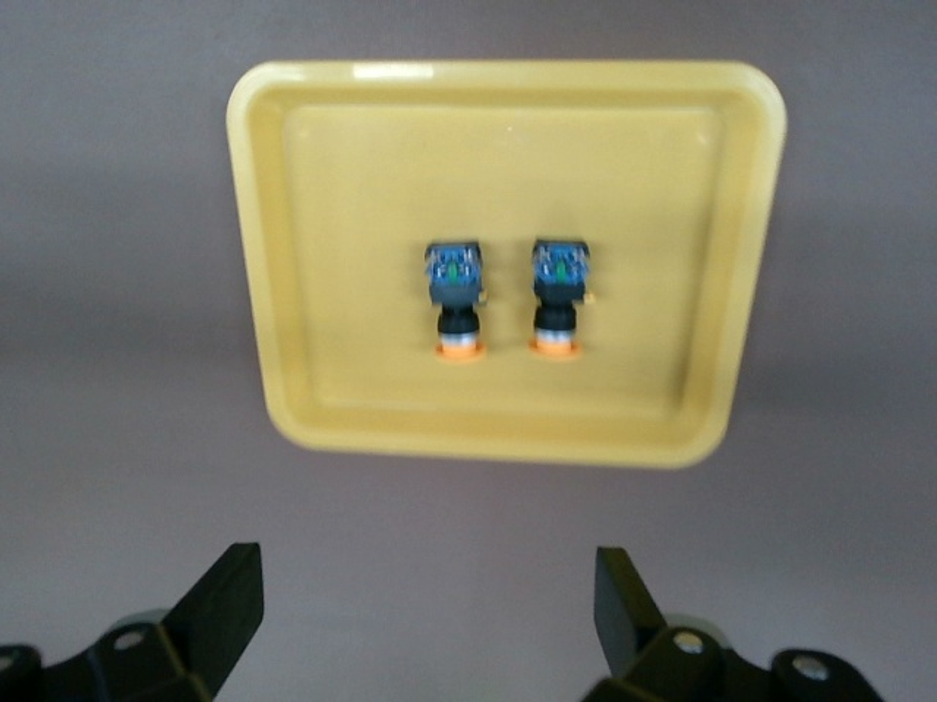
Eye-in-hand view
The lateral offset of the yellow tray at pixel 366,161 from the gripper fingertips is 5.7 cm to the left.
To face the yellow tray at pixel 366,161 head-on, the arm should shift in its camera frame up.
